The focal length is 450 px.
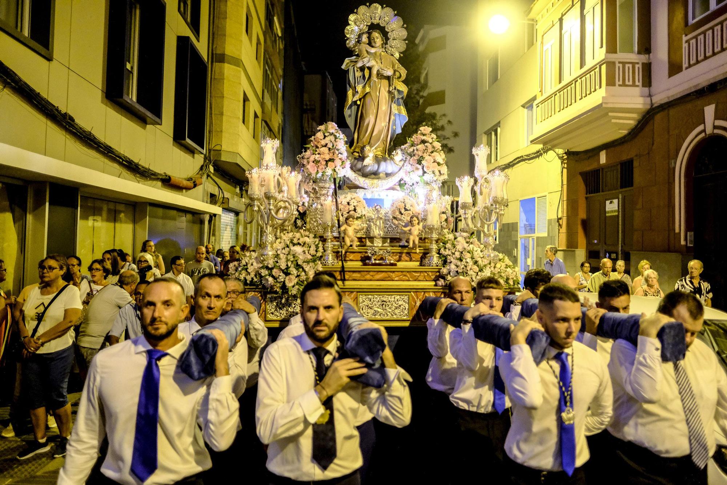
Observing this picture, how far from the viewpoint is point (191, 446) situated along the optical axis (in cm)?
231

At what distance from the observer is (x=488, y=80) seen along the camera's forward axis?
19.3 m

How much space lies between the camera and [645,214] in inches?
384

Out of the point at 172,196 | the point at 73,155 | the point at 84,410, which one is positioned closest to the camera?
the point at 84,410

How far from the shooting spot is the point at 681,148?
8.81 m

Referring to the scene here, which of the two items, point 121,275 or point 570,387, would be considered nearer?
point 570,387

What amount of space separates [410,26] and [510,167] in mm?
8771

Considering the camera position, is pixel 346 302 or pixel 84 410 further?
pixel 346 302

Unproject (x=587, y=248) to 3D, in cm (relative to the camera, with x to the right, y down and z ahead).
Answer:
(616, 16, 1234)

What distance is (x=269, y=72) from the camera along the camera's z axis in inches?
899

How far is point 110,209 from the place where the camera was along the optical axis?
9.70m

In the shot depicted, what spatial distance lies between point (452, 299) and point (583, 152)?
993cm

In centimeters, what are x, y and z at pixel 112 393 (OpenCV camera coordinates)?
(-123, 74, 220)

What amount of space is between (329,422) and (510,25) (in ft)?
55.2

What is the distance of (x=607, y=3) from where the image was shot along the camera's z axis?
10312 millimetres

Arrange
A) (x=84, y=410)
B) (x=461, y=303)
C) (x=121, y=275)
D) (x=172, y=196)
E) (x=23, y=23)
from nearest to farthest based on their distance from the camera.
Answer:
(x=84, y=410) < (x=461, y=303) < (x=121, y=275) < (x=23, y=23) < (x=172, y=196)

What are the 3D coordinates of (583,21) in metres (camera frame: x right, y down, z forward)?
(5.59, -5.60, 11.36)

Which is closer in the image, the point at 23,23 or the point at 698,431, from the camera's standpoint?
the point at 698,431

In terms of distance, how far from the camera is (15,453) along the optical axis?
4.25 metres

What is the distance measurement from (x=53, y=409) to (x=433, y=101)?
20.0 metres

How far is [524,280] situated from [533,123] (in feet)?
37.0

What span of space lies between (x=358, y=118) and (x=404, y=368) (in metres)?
5.55

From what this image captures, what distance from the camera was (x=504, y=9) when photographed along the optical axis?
1466cm
